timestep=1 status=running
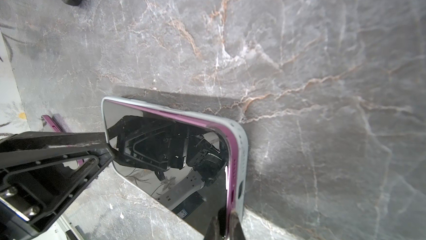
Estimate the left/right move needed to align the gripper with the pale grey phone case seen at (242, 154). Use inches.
right 0.5 inches
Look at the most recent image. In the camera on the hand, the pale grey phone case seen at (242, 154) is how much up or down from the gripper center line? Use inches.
up 1.4 inches
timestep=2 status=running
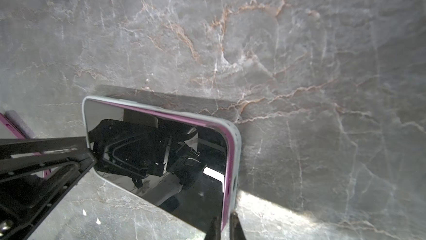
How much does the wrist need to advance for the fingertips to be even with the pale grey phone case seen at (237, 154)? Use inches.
1.0 inches
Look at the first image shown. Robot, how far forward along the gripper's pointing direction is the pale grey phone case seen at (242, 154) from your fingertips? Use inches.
0.6 inches
